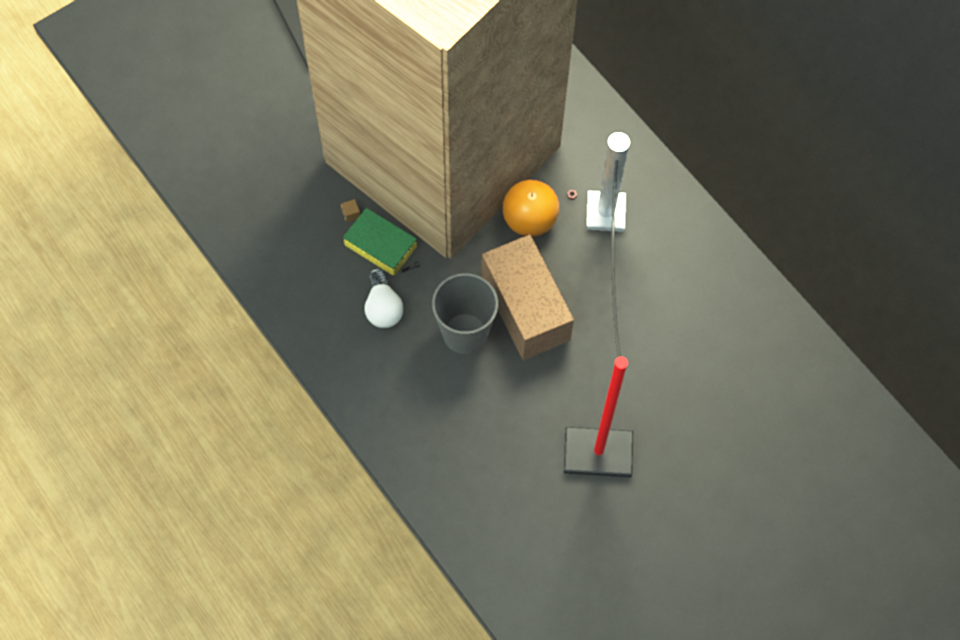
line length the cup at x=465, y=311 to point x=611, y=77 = 0.9 m
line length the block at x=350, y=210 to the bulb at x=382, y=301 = 0.2 m
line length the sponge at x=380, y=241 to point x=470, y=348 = 0.2 m
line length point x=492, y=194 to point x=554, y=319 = 0.2 m
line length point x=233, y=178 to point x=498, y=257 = 0.4 m
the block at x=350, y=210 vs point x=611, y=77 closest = the block at x=350, y=210
